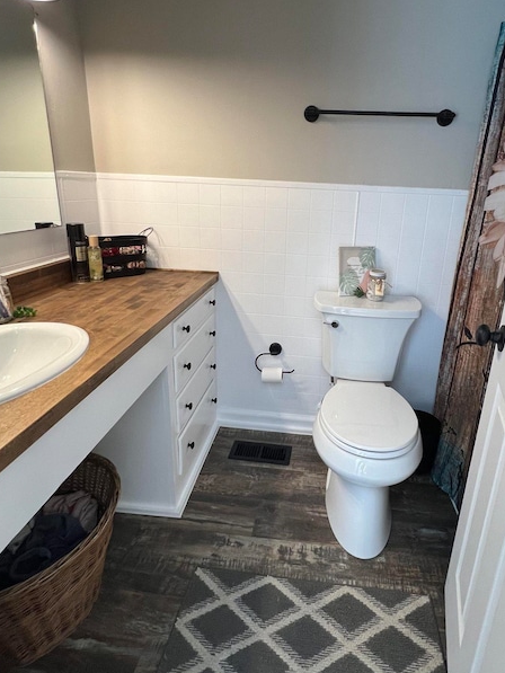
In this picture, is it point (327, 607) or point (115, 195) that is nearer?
point (327, 607)

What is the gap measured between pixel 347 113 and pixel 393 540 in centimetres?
167

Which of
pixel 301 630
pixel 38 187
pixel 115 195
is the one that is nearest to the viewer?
pixel 301 630

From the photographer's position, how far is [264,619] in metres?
1.22

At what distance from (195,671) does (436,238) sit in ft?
5.49

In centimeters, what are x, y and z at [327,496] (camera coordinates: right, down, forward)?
(31, 62, 153)

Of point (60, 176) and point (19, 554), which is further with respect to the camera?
point (60, 176)

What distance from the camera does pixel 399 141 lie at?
1421mm

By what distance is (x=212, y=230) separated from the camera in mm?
1730

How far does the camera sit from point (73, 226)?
5.20 feet

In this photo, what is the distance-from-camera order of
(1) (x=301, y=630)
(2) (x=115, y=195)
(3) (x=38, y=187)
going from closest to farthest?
(1) (x=301, y=630) → (3) (x=38, y=187) → (2) (x=115, y=195)

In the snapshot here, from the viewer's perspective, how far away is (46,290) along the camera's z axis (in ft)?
4.95

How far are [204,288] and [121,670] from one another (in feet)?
3.88

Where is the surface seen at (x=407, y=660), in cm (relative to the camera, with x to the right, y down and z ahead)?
(44, 88, 110)

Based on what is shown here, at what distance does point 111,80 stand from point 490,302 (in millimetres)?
1793

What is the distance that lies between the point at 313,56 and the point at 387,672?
80.9 inches

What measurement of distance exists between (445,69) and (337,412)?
1.39 meters

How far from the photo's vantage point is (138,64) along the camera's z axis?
1523 millimetres

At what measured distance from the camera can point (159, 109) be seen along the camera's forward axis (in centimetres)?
157

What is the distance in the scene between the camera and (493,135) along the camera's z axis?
1.22 metres

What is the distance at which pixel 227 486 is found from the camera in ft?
5.56

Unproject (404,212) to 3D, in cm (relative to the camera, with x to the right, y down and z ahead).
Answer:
(67, -55, 152)
